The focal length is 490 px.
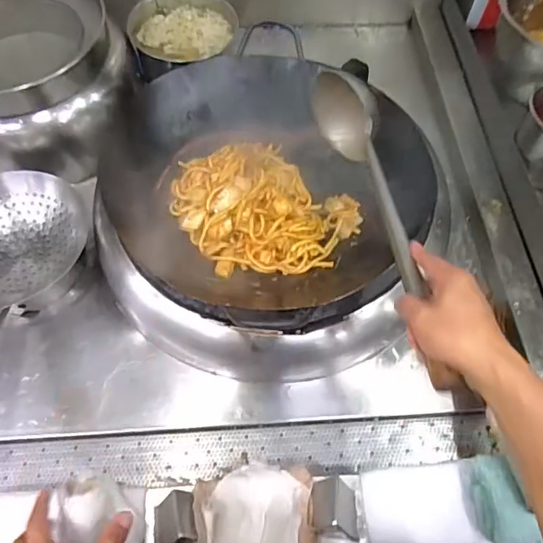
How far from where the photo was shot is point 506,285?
74.3cm

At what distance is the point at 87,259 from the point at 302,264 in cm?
34.6

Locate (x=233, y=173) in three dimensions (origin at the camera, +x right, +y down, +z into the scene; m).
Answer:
(-0.057, -0.149, 0.741)

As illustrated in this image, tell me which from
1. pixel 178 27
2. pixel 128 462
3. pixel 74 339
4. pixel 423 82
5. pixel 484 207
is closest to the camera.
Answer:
pixel 128 462

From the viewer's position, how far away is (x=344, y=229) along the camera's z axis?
28.70 inches

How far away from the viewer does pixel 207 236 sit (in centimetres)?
69.9

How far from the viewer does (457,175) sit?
2.874 feet

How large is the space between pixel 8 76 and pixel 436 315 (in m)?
0.829

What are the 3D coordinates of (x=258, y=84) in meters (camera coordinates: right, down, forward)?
(-0.020, -0.298, 0.780)

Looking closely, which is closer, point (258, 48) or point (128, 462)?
point (128, 462)

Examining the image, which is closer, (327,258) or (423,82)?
(327,258)

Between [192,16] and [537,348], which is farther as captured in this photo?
[192,16]

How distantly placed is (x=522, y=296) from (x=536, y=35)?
50.8 cm

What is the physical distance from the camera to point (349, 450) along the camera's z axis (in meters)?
0.665

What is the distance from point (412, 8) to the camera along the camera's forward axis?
106.1 centimetres

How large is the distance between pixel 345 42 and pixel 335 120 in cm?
43.6

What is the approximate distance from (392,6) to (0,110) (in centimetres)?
81.7

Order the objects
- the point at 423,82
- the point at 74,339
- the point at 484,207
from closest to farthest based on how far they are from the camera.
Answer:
the point at 74,339 → the point at 484,207 → the point at 423,82

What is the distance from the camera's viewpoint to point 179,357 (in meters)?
0.748

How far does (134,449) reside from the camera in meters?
0.661

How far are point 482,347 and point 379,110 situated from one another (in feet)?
1.361

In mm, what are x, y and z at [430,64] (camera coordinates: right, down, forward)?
(335, -436, 1032)

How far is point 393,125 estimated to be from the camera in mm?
684
